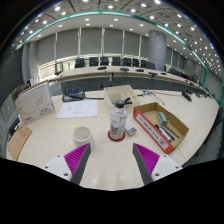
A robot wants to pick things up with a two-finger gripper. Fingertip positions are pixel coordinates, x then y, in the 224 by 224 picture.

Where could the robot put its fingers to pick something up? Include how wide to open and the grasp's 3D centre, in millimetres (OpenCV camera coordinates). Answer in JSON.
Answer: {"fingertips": [[109, 107], [128, 109]], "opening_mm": 75, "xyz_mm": [25, -12, 335]}

